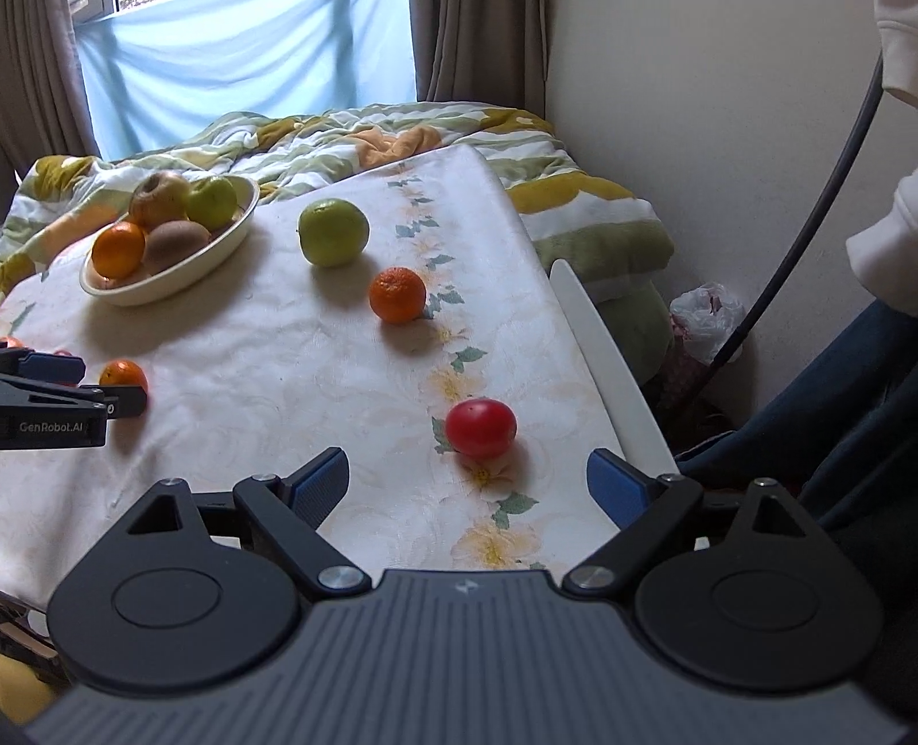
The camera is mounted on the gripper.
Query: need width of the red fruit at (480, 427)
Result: 35 mm
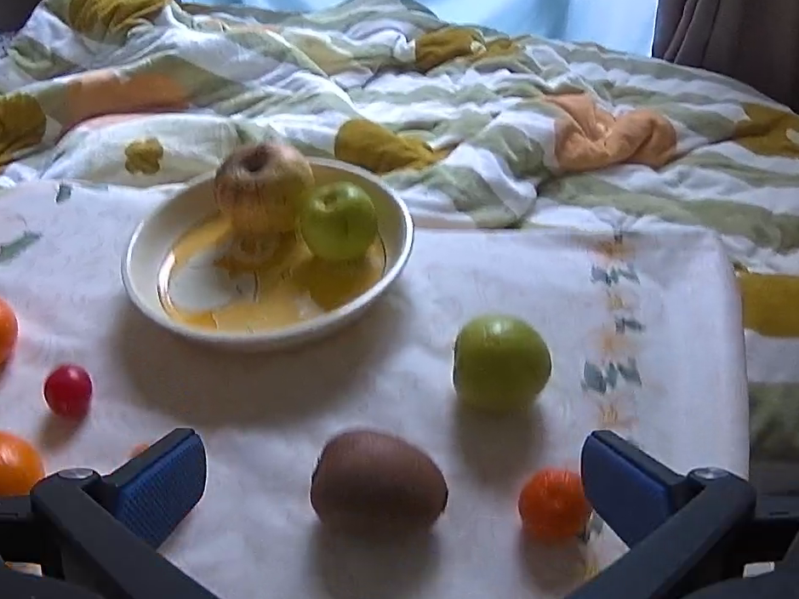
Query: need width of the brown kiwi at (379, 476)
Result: 64 mm
